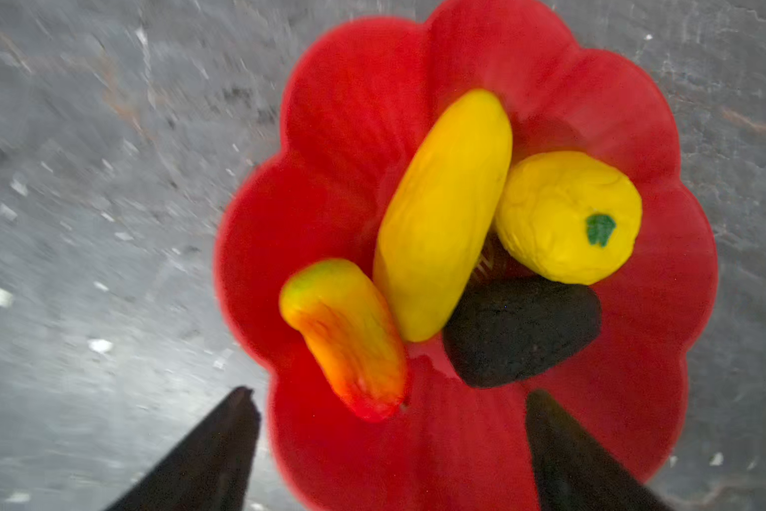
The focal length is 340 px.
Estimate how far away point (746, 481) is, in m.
0.24
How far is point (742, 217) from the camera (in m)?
0.25
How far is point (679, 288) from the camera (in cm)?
18.4
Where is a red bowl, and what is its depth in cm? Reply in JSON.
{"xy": [369, 88], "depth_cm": 16.1}
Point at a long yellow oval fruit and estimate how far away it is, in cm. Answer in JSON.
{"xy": [439, 213], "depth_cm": 14.6}
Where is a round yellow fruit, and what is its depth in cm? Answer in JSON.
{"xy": [569, 206], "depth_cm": 14.8}
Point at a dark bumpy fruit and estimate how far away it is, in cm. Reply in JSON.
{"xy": [519, 325], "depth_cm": 15.9}
